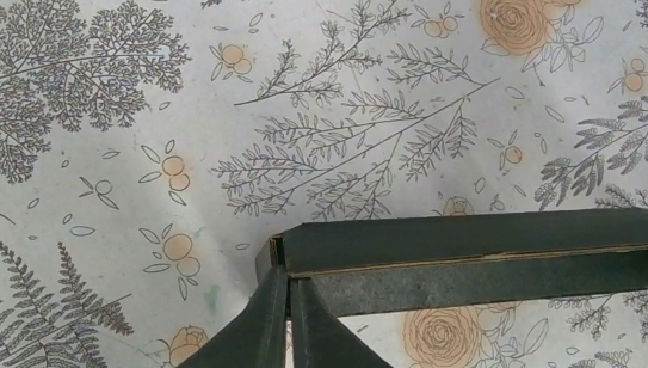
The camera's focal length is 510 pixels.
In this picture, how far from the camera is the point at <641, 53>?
30 cm.
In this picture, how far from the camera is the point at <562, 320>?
26 cm.
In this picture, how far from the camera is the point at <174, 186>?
23 cm.
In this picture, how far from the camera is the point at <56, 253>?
21 cm.
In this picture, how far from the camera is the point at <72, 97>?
23 cm.
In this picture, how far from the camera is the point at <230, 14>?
25 cm.
